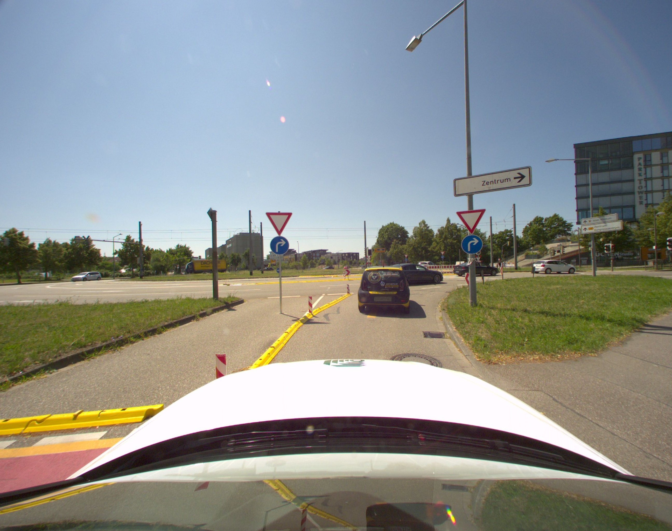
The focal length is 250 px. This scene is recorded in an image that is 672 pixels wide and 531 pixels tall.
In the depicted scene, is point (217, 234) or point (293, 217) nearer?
point (293, 217)

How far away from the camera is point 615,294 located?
9554 millimetres

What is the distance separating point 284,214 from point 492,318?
6787 mm

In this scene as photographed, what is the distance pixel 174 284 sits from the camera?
21715 millimetres

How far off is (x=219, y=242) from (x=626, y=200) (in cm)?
8681

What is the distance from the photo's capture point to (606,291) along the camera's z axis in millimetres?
10346

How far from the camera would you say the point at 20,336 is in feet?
16.9

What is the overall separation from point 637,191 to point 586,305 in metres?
80.3

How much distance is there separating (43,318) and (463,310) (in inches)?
479

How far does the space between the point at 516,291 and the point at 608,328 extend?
5958mm

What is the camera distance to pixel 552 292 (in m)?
10.3

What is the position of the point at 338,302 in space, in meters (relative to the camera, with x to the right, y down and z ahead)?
(-0.07, 1.53, 10.22)

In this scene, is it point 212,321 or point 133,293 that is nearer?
point 212,321

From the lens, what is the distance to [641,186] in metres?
57.2

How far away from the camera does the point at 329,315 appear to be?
7.61m

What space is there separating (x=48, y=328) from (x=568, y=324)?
1186 centimetres

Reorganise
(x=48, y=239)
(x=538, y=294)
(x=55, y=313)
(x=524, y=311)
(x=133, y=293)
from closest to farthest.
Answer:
1. (x=524, y=311)
2. (x=55, y=313)
3. (x=538, y=294)
4. (x=133, y=293)
5. (x=48, y=239)

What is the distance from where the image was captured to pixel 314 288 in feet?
51.8

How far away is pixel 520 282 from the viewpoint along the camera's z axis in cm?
1563

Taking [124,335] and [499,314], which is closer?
[124,335]

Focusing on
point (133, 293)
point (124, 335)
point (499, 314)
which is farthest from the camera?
point (133, 293)

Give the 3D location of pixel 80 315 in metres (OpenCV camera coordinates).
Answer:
(-7.71, 1.52, 7.45)

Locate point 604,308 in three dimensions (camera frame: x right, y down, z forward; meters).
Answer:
(7.30, 1.22, 6.95)
